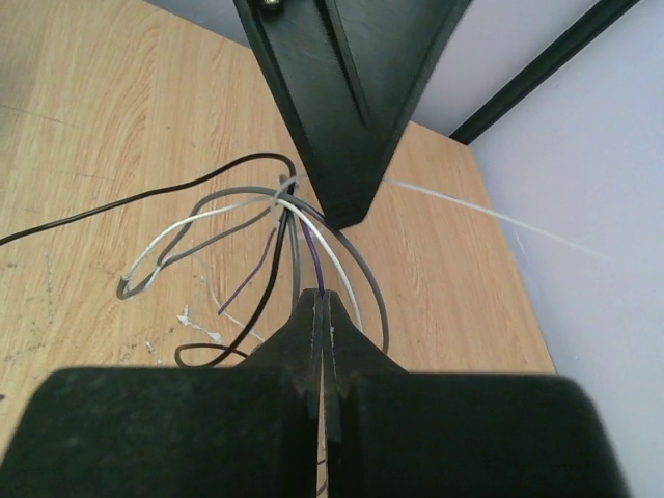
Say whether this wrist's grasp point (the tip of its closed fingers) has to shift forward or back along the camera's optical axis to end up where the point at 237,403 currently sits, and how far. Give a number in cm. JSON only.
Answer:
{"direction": "back", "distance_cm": 11.1}

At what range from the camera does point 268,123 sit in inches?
19.44

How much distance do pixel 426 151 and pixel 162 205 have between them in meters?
0.463

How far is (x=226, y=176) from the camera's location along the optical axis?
1.368 feet

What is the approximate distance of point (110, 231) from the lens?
0.324m

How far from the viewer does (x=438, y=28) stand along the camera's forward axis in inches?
4.56

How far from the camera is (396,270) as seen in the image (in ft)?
1.621

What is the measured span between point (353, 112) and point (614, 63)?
0.682 m

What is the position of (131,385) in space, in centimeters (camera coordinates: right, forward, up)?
(-1.7, 3.3, -1.1)

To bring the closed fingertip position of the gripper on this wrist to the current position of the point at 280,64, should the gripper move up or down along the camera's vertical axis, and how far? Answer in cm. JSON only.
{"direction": "up", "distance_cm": 7.4}

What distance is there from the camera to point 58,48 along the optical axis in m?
0.378

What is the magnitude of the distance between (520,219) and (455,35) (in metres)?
0.320

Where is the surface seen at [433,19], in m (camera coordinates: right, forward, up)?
(0.028, 0.115, 0.066)

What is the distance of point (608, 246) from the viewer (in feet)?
1.899

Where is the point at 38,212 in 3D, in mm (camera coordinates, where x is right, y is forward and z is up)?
(-220, 300, 29)

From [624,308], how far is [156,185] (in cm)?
60.1

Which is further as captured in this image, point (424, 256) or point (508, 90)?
point (508, 90)

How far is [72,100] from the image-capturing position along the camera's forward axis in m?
0.360

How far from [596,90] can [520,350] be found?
42.1 cm

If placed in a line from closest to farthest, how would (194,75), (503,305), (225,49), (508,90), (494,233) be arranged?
(194,75) → (225,49) → (503,305) → (494,233) → (508,90)

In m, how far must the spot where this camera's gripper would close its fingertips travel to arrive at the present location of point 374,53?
0.084

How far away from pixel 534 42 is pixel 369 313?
557mm

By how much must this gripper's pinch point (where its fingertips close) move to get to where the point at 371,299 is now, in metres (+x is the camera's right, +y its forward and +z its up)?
(0.047, 0.297, -0.034)

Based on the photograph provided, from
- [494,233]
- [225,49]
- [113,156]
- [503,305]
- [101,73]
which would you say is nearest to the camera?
[113,156]

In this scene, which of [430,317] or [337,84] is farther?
[430,317]

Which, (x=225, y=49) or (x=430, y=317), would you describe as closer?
(x=430, y=317)

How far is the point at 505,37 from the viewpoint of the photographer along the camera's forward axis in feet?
2.144
